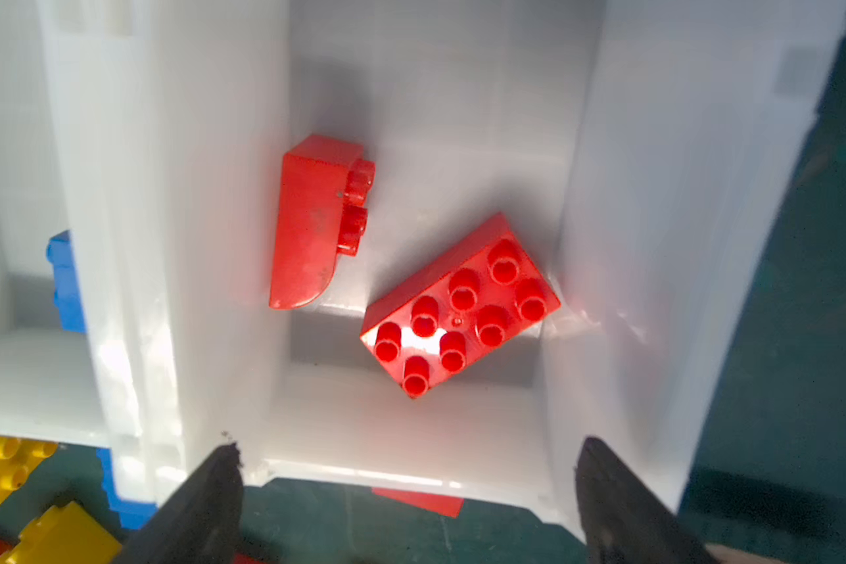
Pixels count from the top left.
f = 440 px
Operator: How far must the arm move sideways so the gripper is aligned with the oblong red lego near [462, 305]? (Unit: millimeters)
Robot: right 23 mm
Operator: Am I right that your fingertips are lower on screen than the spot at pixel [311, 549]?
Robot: no
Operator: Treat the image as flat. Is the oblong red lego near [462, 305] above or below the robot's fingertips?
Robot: above
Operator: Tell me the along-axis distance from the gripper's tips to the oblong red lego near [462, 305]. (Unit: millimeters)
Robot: roughly 57 mm
